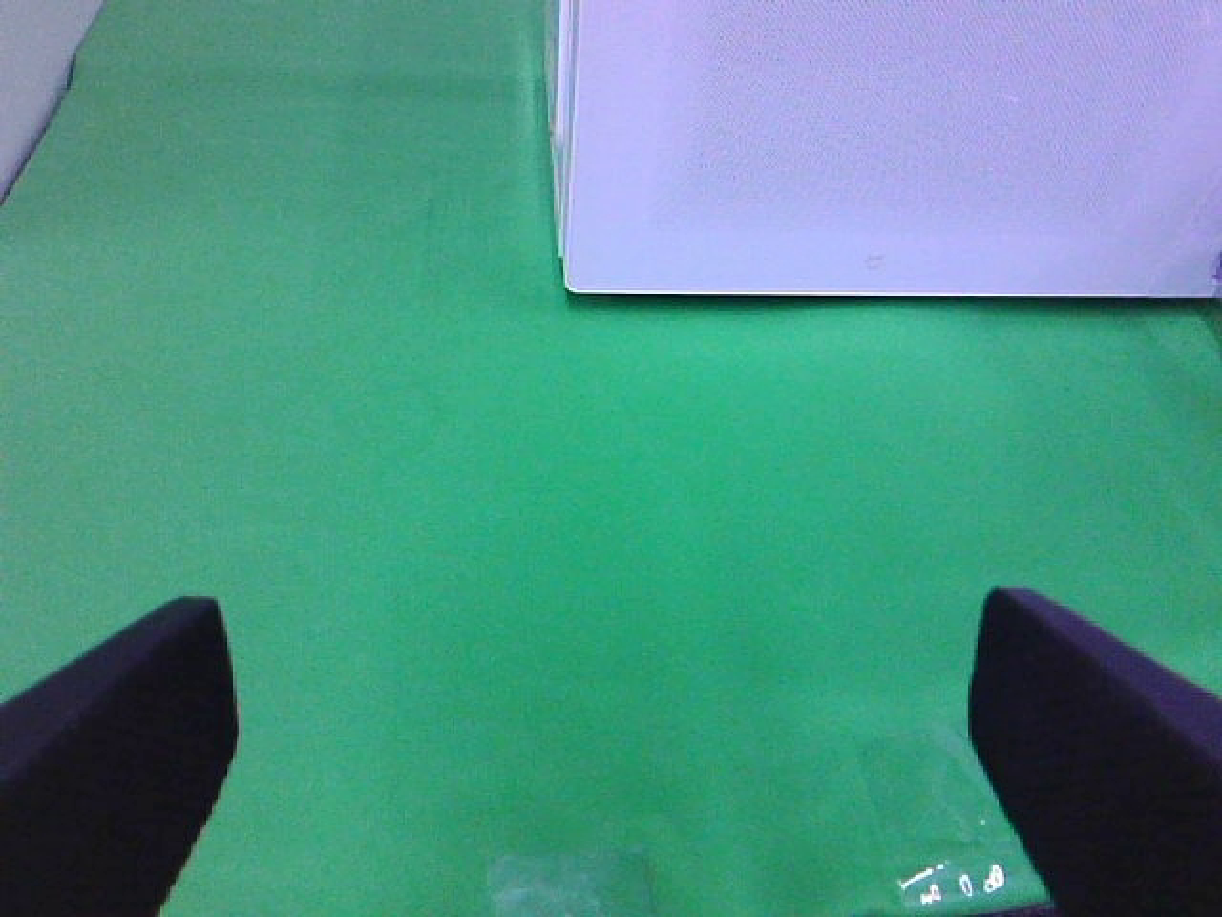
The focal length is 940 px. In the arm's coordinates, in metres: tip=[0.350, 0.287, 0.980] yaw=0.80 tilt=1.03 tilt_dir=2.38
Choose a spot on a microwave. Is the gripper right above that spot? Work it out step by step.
Microwave: at (879, 134)
Going straight down, the gripper lands: below the picture
Gap right in the picture ≈ 0.131 m
Gap up in the picture ≈ 0.335 m
Picture right, in the arm's axes = (cos(yaw), sin(yaw)) = (cos(0.80), sin(0.80)) = (0.697, 0.717)
Picture up, in the arm's axes = (-sin(yaw), cos(yaw)) = (-0.717, 0.697)
Move = gap right * picture right + gap up * picture up = 0.131 * (0.697, 0.717) + 0.335 * (-0.717, 0.697) = (-0.149, 0.327) m
New position = tip + move = (0.350, 0.287) + (-0.149, 0.327) = (0.201, 0.614) m
Distance to move = sqrt((-0.149)^2 + 0.327^2) = 0.359 m
Lined up (within 0.02 m)? 0.359 >= 0.02, so no
